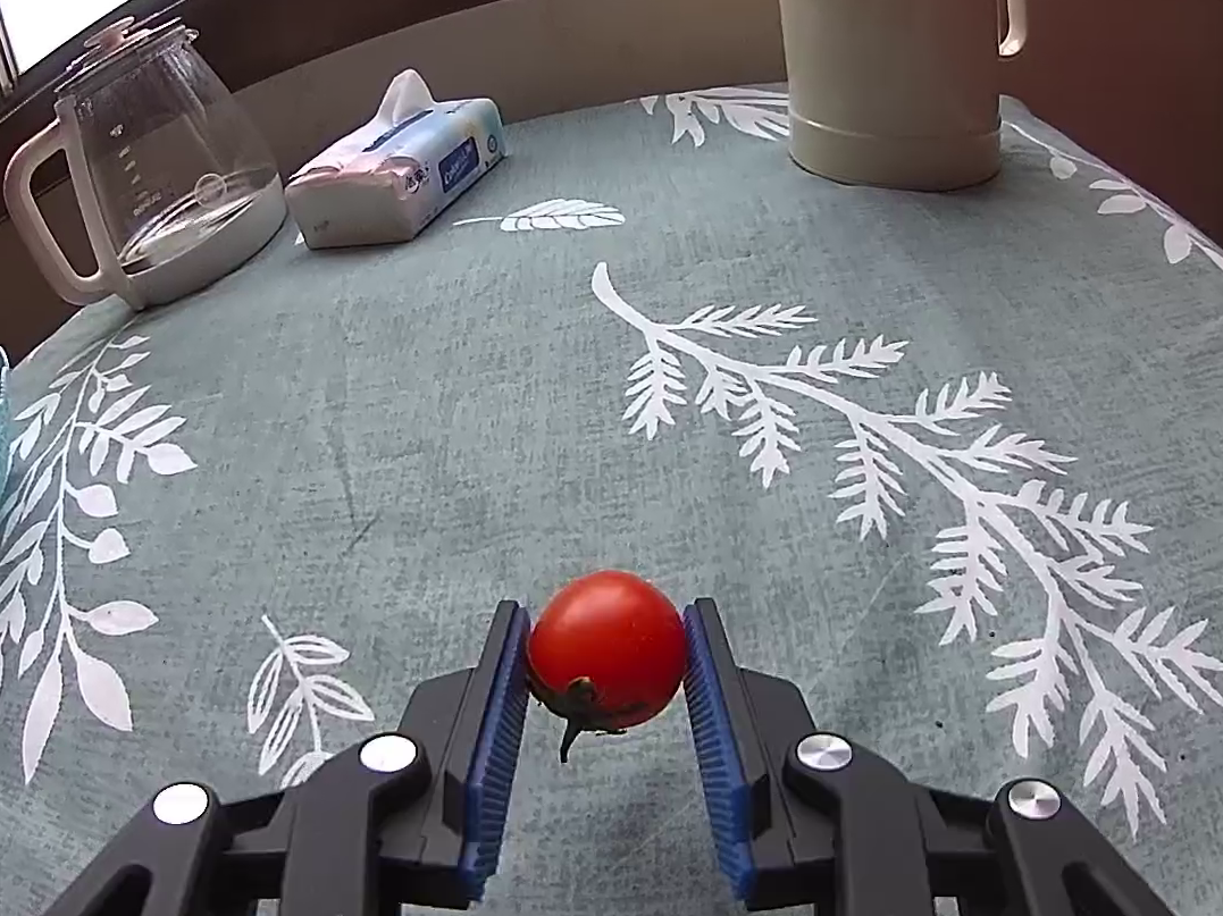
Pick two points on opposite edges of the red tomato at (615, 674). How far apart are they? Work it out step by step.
Actual size ≈ 2.7 cm
Edge pixels: (570, 583), (640, 724)
Apparent size = sqrt((640 - 570)^2 + (724 - 583)^2) = 157 px
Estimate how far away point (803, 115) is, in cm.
34.1
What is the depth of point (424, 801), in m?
0.072
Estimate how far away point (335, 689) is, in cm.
16.4
